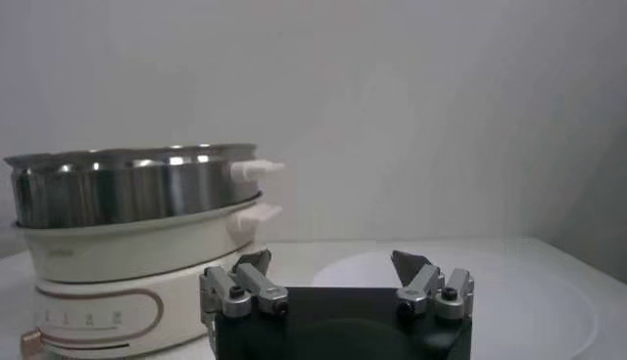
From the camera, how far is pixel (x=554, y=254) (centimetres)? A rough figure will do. I'd say 60 centimetres.
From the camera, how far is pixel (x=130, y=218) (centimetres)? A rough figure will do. I'd say 33 centimetres.
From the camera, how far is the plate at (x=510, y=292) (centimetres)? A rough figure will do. I'd say 43 centimetres.
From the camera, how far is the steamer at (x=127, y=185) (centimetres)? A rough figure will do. I'd say 32 centimetres.
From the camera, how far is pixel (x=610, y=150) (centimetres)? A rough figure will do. I'd say 67 centimetres.
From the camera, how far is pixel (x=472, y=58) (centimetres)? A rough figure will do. I'd say 67 centimetres.
